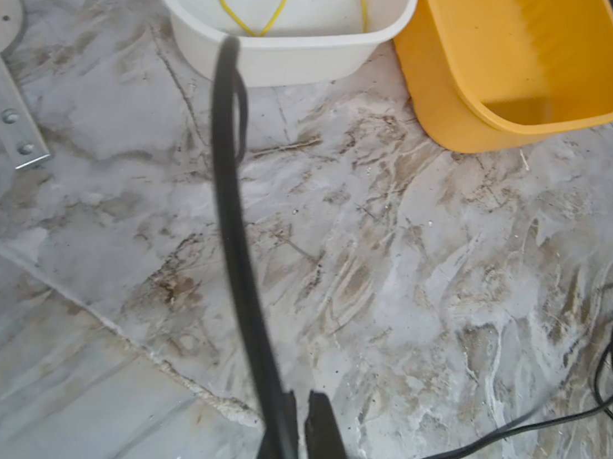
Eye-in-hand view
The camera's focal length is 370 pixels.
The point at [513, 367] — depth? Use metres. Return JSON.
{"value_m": 0.273}
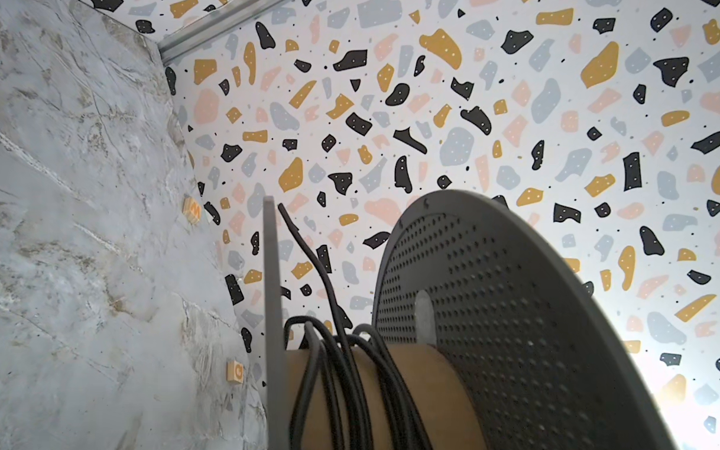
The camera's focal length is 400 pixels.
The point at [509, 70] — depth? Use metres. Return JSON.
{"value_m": 0.705}
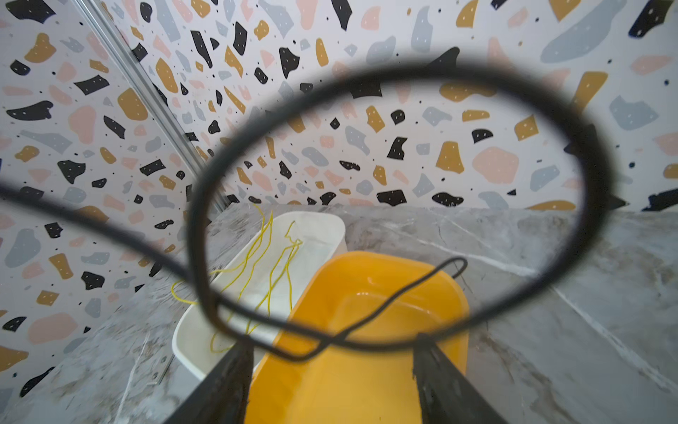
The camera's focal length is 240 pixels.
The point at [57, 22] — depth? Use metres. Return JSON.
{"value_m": 0.460}
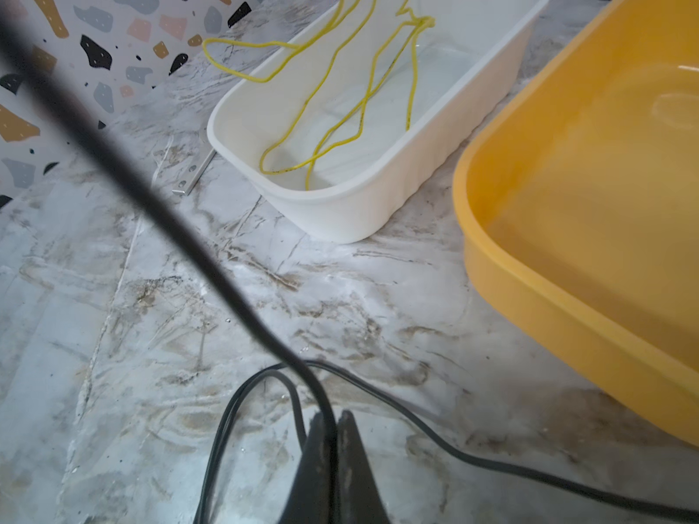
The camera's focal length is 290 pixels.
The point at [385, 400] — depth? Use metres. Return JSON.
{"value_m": 0.161}
